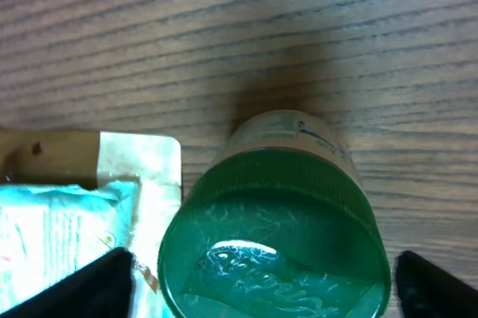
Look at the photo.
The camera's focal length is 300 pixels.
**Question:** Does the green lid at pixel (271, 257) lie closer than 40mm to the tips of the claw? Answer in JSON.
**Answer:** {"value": true}

